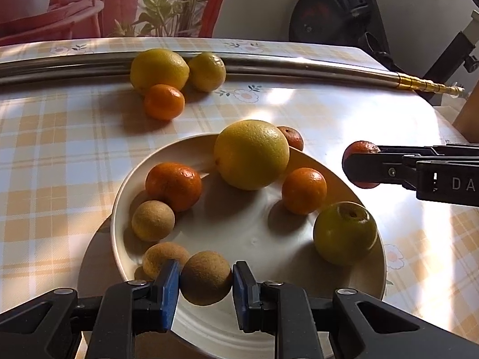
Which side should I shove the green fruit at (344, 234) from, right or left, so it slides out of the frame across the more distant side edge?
Right.
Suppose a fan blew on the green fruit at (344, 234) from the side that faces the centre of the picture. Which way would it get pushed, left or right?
Right.
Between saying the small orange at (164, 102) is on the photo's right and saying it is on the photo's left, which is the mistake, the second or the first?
The first.
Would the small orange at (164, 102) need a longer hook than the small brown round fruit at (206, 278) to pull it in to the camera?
Yes.
